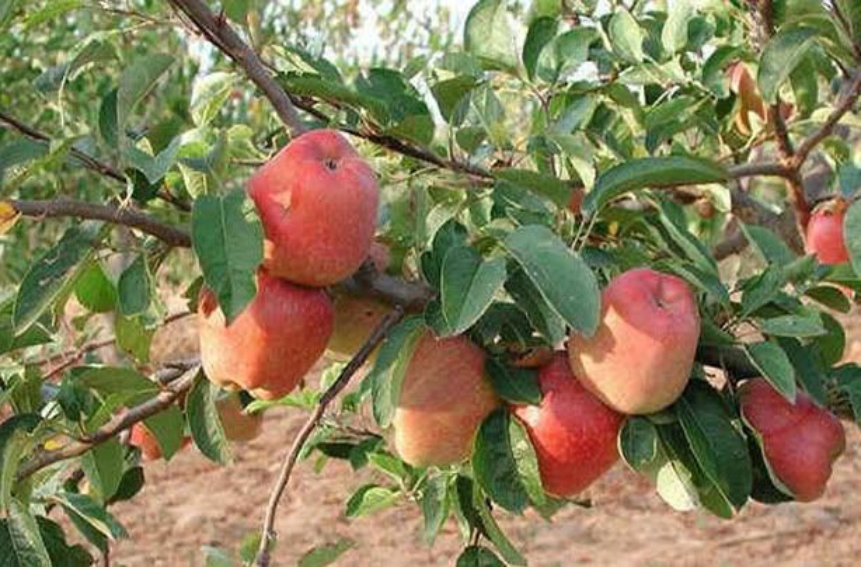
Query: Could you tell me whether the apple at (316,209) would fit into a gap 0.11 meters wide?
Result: Yep
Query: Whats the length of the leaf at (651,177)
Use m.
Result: 0.077
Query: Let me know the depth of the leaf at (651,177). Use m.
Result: 1.198
